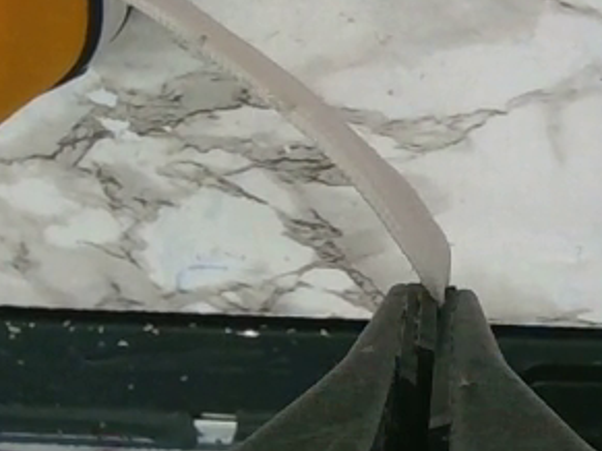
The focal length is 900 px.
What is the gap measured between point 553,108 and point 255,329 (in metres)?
0.135

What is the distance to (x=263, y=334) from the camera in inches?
12.88

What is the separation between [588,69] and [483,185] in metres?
0.050

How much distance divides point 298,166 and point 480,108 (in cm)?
6.0

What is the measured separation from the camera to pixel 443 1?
240 mm

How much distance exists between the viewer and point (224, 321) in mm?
328

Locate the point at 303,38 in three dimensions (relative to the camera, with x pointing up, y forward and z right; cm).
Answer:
(5.3, 25.6, 0.2)

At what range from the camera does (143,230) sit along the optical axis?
310 mm

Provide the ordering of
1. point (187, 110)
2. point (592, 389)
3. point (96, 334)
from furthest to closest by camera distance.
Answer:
1. point (96, 334)
2. point (592, 389)
3. point (187, 110)

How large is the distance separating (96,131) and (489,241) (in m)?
0.126

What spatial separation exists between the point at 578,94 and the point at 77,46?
13.3 centimetres

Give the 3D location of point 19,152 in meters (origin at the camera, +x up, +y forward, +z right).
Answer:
(0.023, 0.302, -0.086)

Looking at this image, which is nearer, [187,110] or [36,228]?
[187,110]

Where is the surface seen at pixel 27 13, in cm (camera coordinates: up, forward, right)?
(4.7, 21.0, -5.8)

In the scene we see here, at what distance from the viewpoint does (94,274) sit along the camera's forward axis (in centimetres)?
32.6

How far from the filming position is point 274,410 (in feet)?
1.148

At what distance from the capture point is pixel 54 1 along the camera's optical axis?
8.50 inches

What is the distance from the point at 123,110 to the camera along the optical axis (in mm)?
284

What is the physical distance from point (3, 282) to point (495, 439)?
282mm

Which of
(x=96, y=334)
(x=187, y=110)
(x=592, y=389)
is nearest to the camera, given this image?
(x=187, y=110)

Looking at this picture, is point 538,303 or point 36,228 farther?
point 36,228

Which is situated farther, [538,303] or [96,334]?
[96,334]

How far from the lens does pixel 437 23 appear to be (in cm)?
24.4
